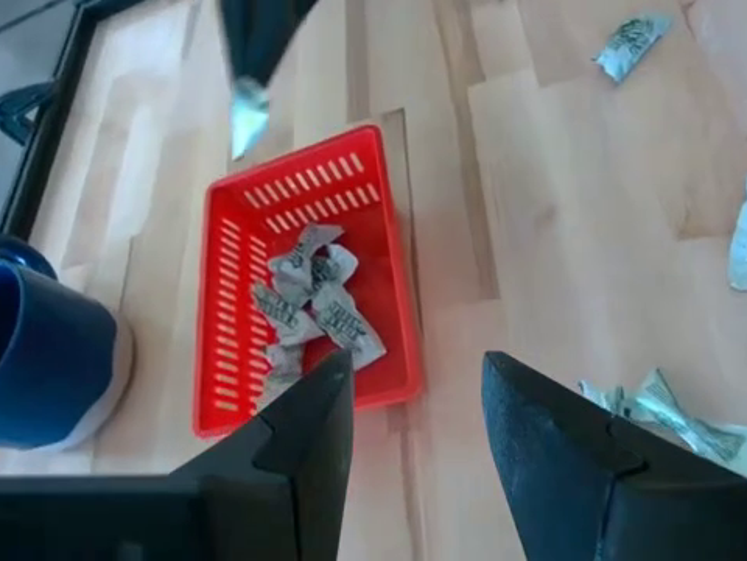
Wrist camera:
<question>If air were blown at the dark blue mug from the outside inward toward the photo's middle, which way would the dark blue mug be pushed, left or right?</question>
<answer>right</answer>
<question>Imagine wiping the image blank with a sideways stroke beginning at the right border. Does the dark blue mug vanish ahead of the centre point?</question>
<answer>no</answer>
